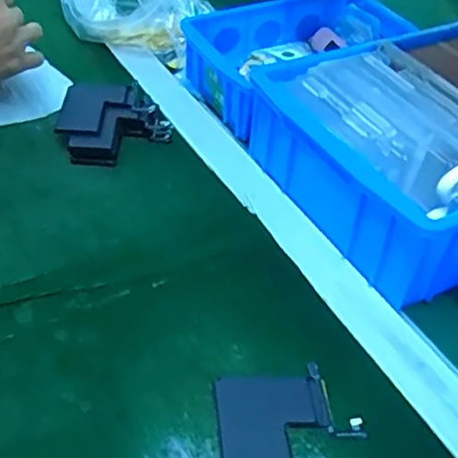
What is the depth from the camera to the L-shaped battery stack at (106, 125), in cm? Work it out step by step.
Edges: (54, 128), (172, 128)
Actual size across the view: about 10.4 cm
Size in the image = 172 - 54 = 118 px
Focal length: about 640 px
Depth = focal length * actual size / size in the image = 640 * 10.4 / 118 = 56.4 cm
